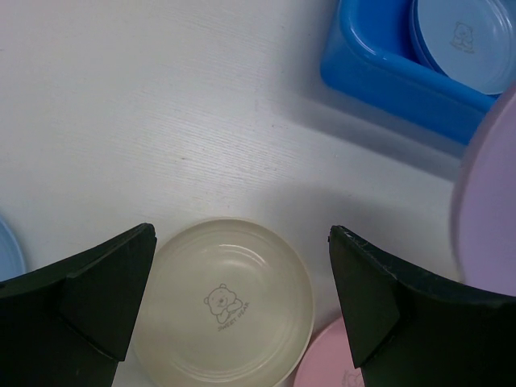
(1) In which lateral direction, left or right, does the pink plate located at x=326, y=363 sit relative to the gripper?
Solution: To grasp the pink plate located at x=326, y=363, the jaws have to slide right.
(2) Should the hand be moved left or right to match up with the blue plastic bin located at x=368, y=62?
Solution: With respect to the fingers, the blue plastic bin located at x=368, y=62 is located on the right.
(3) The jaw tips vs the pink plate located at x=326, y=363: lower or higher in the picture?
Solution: The jaw tips are higher in the picture.
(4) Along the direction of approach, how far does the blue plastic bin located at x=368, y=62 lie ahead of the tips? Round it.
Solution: The axial distance from the jaws to the blue plastic bin located at x=368, y=62 is 8 in.
